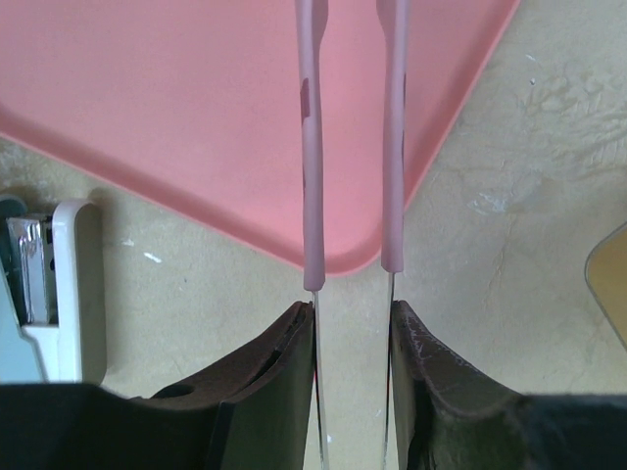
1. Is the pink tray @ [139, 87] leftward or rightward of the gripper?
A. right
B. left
B
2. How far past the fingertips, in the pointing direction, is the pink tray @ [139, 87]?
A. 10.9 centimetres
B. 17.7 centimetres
A
